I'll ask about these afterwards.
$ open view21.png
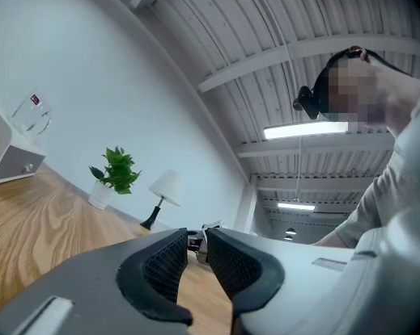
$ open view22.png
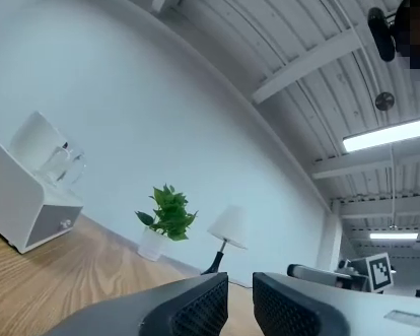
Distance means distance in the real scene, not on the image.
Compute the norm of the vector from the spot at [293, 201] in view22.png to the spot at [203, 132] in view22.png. approx 1.65 metres
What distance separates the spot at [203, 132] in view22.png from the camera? Maybe 1.57 metres.
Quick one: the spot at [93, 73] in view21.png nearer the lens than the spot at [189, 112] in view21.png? Yes.
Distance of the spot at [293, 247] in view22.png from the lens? Approximately 1.90 metres.
